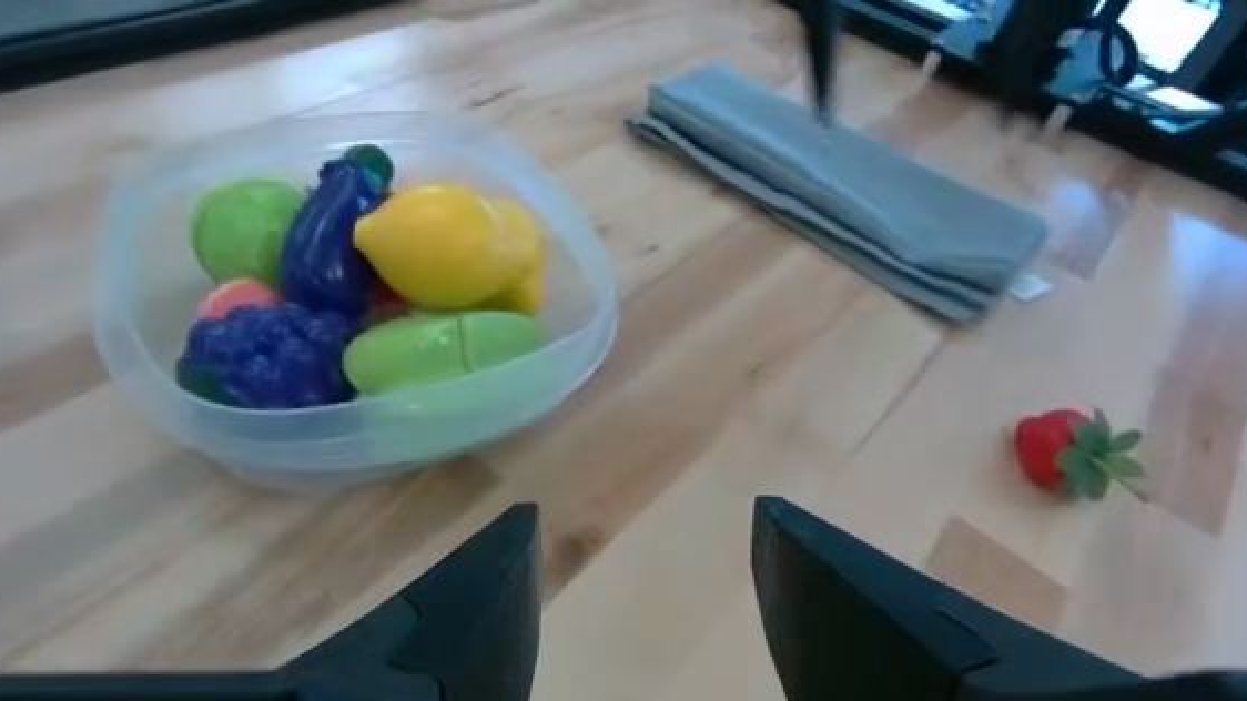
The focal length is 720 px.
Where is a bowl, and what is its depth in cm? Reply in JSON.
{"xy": [340, 444], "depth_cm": 20.5}
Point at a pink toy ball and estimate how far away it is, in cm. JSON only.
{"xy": [242, 291], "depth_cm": 25.0}
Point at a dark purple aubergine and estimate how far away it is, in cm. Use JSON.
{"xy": [327, 273], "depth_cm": 24.9}
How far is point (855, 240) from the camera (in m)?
0.388
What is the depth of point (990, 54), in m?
0.568
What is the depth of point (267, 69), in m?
0.434
